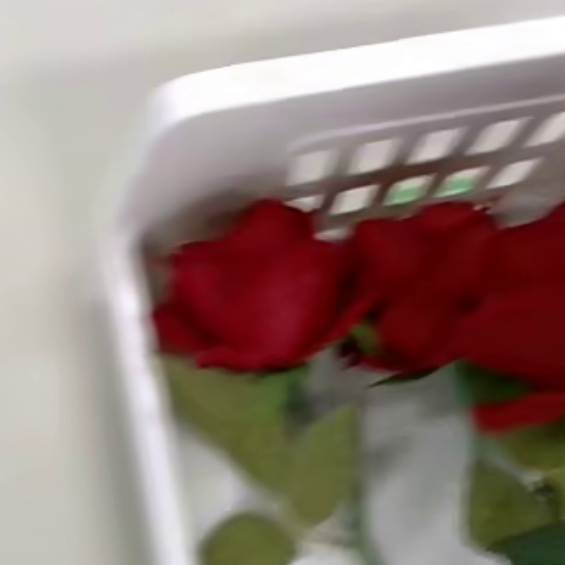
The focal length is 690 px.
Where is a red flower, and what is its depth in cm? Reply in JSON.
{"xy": [265, 291], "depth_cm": 25.3}
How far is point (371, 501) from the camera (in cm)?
30.3
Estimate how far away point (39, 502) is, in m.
0.314
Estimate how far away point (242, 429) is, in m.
0.281
